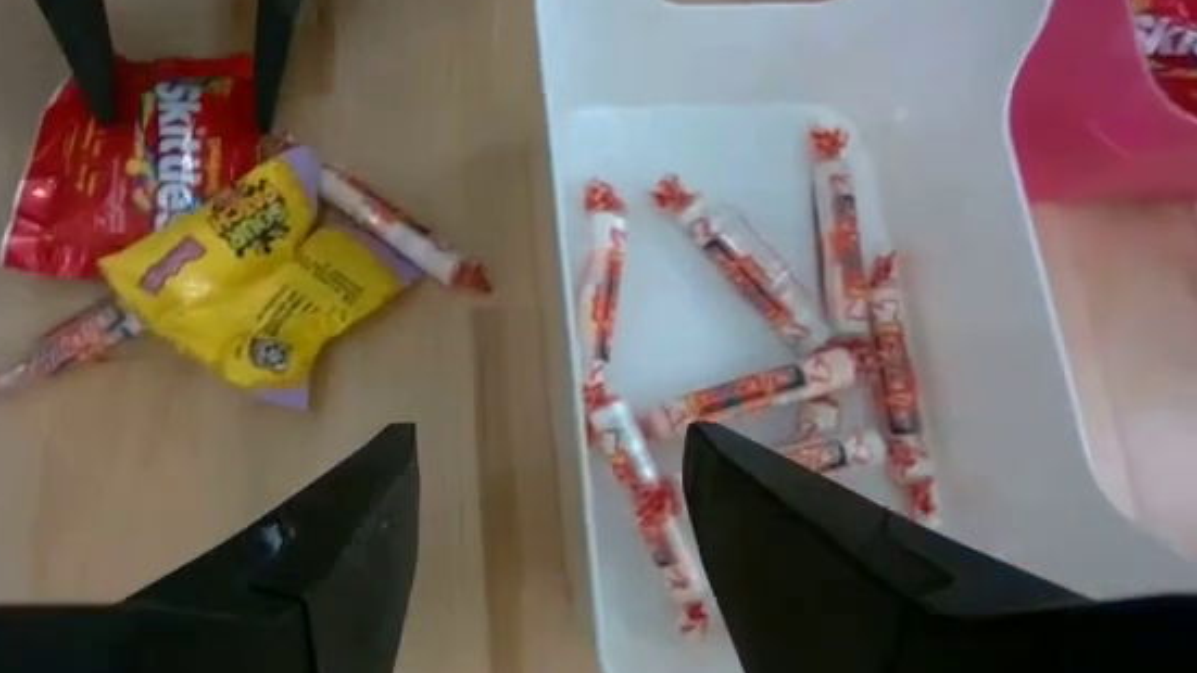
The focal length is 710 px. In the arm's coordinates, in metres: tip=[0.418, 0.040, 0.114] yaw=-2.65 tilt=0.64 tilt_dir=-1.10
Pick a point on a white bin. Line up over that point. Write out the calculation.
White bin: at (1030, 281)
Going straight down, the gripper lands at: (531, 502)
Error right in the picture ~ 0.134 m
Error up in the picture ~ 0.056 m
Picture right, in the arm's axes = (cos(yaw), sin(yaw)) = (cos(-2.65), sin(-2.65)) = (-0.882, -0.472)
Picture up, in the arm's axes = (-sin(yaw), cos(yaw)) = (0.472, -0.882)
Move = error right * picture right + error up * picture up = 0.134 * (-0.882, -0.472) + 0.056 * (0.472, -0.882) = (-0.092, -0.113) m
New position = tip + move = (0.418, 0.040) + (-0.092, -0.113) = (0.326, -0.073) m
Length of the move = sqrt((-0.092)**2 + (-0.113)**2) = 0.146 m
Lined up before the move (within 0.02 m)? 0.146 >= 0.02, so no
